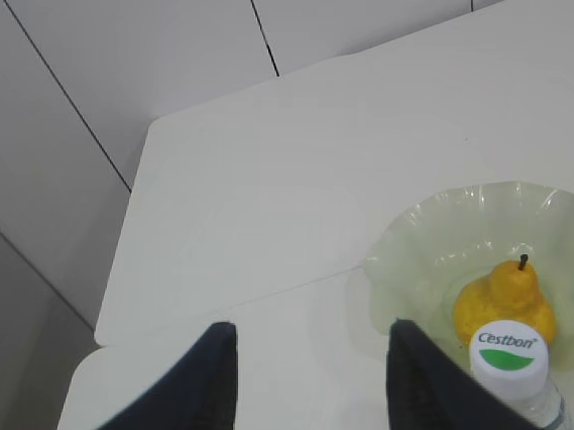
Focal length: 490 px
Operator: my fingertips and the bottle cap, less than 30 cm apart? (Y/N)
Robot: Y
